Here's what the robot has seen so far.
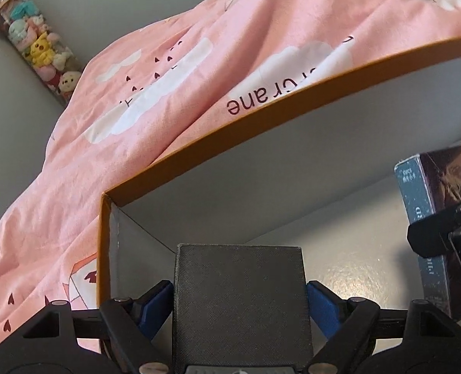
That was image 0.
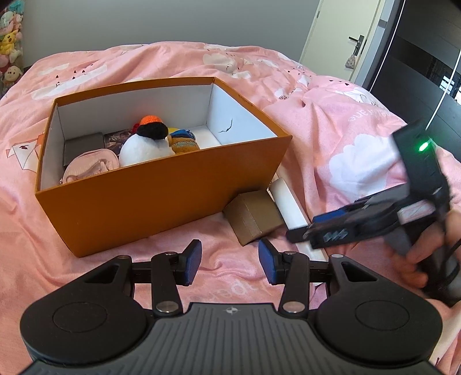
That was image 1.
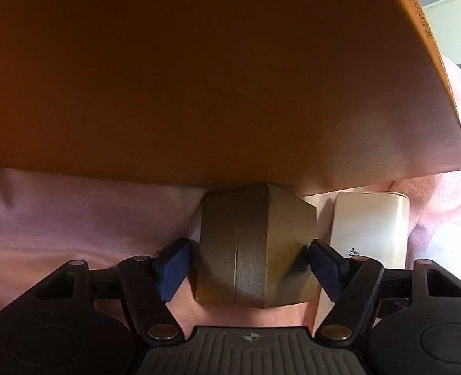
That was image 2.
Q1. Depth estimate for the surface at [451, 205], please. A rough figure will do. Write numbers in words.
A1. nineteen centimetres

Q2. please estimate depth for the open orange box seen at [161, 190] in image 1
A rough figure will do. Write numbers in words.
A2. twenty centimetres

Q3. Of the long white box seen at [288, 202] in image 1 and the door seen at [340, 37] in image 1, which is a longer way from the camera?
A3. the door

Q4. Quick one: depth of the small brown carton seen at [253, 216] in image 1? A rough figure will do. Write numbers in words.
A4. twenty-seven centimetres

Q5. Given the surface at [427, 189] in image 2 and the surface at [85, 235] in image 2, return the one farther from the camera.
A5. the surface at [427, 189] in image 2

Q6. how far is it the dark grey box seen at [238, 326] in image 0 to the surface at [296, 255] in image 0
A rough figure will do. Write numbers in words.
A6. five centimetres

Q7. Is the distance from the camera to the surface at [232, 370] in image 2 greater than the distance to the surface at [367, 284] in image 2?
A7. no

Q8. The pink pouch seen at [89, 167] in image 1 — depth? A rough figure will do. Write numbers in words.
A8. twenty-one centimetres

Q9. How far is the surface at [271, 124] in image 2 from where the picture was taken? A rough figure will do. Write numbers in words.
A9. seven centimetres

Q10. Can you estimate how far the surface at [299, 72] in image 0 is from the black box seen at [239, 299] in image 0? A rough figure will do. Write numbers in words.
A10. twenty-seven centimetres

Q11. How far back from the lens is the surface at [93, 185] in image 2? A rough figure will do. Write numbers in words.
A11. ten centimetres

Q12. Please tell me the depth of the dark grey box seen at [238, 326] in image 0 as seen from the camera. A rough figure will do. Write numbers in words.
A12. twelve centimetres

